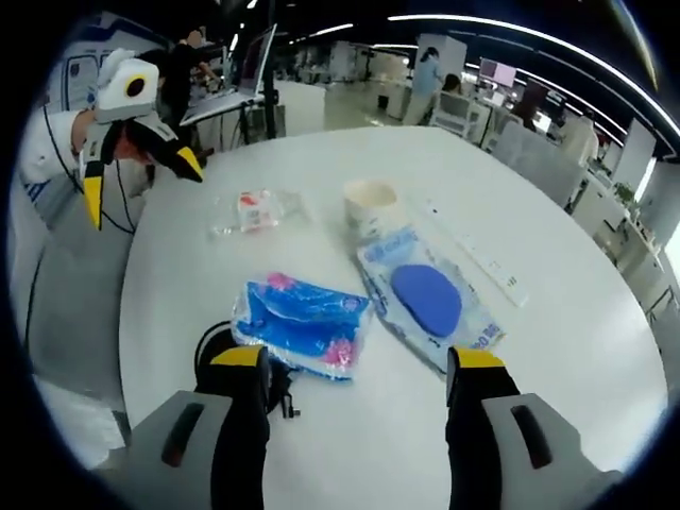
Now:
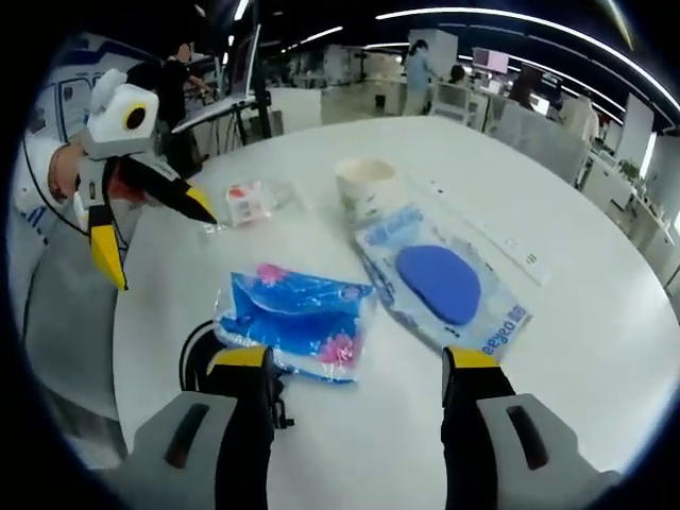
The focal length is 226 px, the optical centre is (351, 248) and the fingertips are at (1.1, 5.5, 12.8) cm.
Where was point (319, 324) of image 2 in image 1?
[324, 330]
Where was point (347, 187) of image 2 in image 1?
[354, 209]
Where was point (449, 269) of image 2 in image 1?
[437, 288]
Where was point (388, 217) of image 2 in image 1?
[386, 236]
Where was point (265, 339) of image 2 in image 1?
[276, 341]
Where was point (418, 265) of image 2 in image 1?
[410, 282]
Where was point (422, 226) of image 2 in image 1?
[416, 246]
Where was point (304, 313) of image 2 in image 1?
[312, 321]
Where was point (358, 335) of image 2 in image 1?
[356, 342]
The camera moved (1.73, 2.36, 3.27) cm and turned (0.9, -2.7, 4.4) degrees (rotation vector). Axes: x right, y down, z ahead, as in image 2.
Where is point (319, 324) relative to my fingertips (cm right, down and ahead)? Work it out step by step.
Same point in image 1: (324, 330)
Lens distortion: small
Without the rotation = (324, 330) rotated by (-0.9, 2.7, -4.4) degrees = (341, 335)
Disparity in x = 341 - 319 = 22 px
Pixels from centre = 341 - 351 = -10 px
Depth = (focal length * move right - pixels from centre * move ahead) / disparity = (226 * 1.73 - (-10) * 3.27) / 22 = (390.98 - (-32.7)) / 22 = 423.68 / 22 = 19.3 cm
Right of the camera ~ -2.9 cm
Down from the camera ~ 6.9 cm
From the fingertips = (right, down, depth) - fingertips = (-2.9, 6.9, 19.3) - (1.1, 5.5, 12.8) = (-4.0, 1.4, 6.5) cm
Would the fingertips close on that exact spot? no
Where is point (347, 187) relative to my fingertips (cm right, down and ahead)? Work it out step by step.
Same point in image 1: (354, 209)
Lens distortion: small
Without the rotation = (354, 209) rotated by (-0.9, 2.7, -4.4) degrees = (362, 212)
Disparity in y = 212 - 187 = 25 px
Pixels from centre = 212 - 248 = -36 px
Depth = (focal length * move down - pixels from centre * move ahead) / disparity = (226 * 2.36 - (-36) * 3.27) / 25 = (533.36 - (-117.72)) / 25 = 651.08 / 25 = 26.0 cm
Right of the camera ~ -0.5 cm
Down from the camera ~ -7.2 cm
From the fingertips = (right, down, depth) - fingertips = (-0.5, -7.2, 26.0) - (1.1, 5.5, 12.8) = (-1.6, -12.7, 13.2) cm
Would the fingertips close on that exact spot? no
